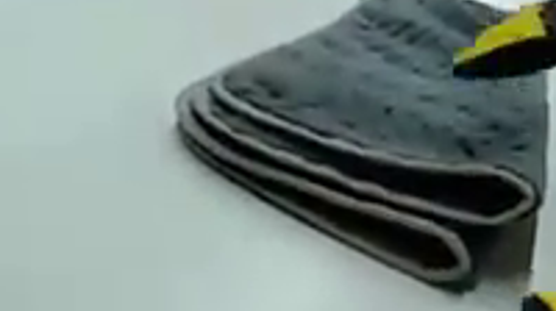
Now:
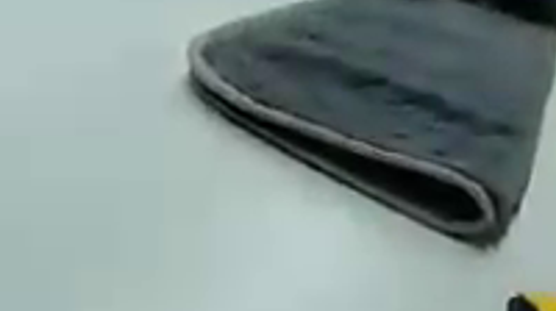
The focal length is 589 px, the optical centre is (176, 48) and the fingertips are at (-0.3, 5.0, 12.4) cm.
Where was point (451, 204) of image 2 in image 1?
[429, 253]
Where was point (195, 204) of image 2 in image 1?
[184, 251]
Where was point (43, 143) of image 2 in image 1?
[35, 186]
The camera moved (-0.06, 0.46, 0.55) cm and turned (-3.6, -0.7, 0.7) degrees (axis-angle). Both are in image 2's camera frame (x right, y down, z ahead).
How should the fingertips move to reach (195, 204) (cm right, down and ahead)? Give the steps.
In image 1: (184, 251)
Lens distortion: small
With the camera's turn undone = (184, 251) rotated by (3.6, 0.7, -0.7) degrees = (193, 210)
Disparity in y = 210 - 204 = 6 px, too small to triangulate
Estimated depth: about 19.1 cm
Right of the camera: about 0.7 cm
Down from the camera: about 5.2 cm
Offset = (right, down, depth) - fingertips = (0.7, 5.2, 19.1) - (-0.3, 5.0, 12.4) = (1.0, 0.2, 6.7) cm
If I closed now, would that point be between the fingertips? no
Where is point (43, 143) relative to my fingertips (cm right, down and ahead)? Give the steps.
In image 1: (35, 186)
Lens distortion: small
With the camera's turn undone = (35, 186) rotated by (3.6, 0.7, -0.7) degrees = (46, 149)
Disparity in y = 149 - 143 = 6 px, too small to triangulate
Estimated depth: about 21.2 cm
Right of the camera = (x - centre x) * depth / focal length = (43 - 176) * 21.2 / 589 = -4.8 cm
Down from the camera = (y - centre y) * depth / focal length = (143 - 48) * 21.2 / 589 = 3.4 cm
Offset = (right, down, depth) - fingertips = (-4.8, 3.4, 21.2) - (-0.3, 5.0, 12.4) = (-4.5, -1.6, 8.8) cm
If I closed now, would that point be between the fingertips? no
